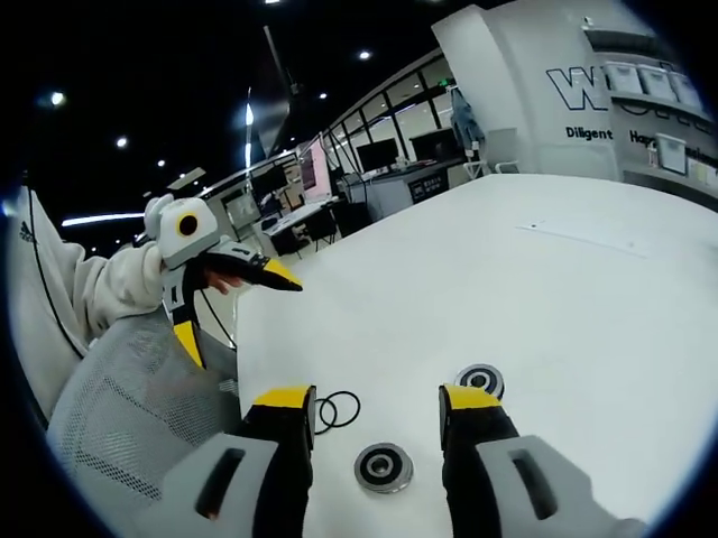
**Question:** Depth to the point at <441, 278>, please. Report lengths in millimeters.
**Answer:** 356 millimeters

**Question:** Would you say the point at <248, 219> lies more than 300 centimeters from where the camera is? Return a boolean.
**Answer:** true

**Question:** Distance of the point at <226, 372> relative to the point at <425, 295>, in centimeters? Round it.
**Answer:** 33 centimeters

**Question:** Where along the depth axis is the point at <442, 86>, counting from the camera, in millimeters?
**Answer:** 2675 millimeters

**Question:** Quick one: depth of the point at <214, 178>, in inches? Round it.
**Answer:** 173 inches

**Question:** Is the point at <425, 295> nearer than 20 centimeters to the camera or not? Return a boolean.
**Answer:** false

